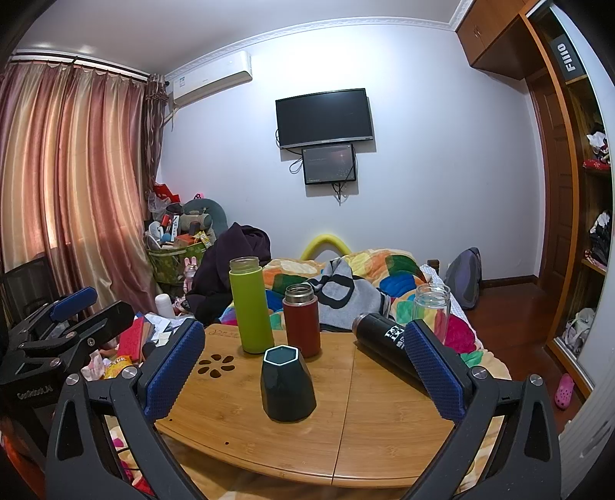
> Point to the red flask, then give the depth in m. It may not be in the frame, in which case answer "can't see it".
column 302, row 321, 0.38 m
> Point to any cup, then give the depth in m. It may not be in the frame, in which case answer "can't see it".
column 287, row 385, 0.25 m
> Which is closer to the camera if you compare the surface at column 469, row 142 and the surface at column 190, row 113?
The surface at column 469, row 142, it seems.
> What's the z-distance of the surface at column 195, row 136 from the camera? Use m.
Its depth is about 1.94 m.
